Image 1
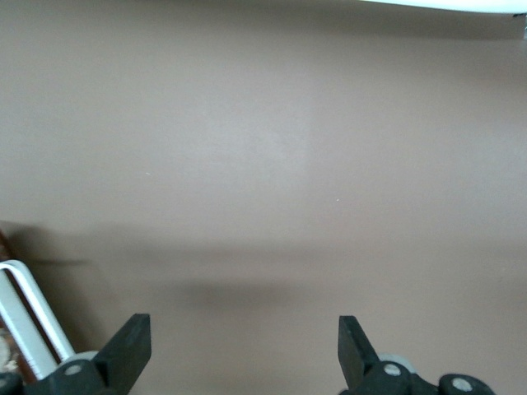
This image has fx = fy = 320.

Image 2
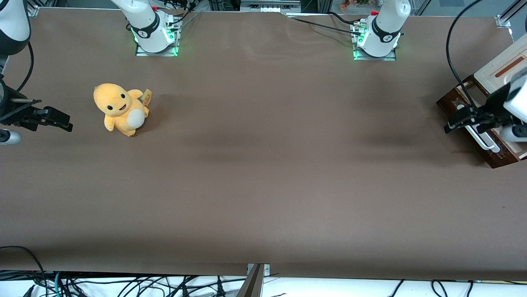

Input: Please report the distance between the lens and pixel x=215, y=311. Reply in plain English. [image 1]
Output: Pixel x=215, y=311 is at a depth of 0.578 m.
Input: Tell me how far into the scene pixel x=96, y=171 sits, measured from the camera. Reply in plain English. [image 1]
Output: Pixel x=96, y=171 is at a depth of 0.539 m.
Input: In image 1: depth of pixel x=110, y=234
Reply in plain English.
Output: Pixel x=110, y=234 lies at roughly 0.551 m from the camera.
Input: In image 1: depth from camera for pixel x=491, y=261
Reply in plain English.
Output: Looking through the camera, pixel x=491, y=261 is about 0.611 m away.
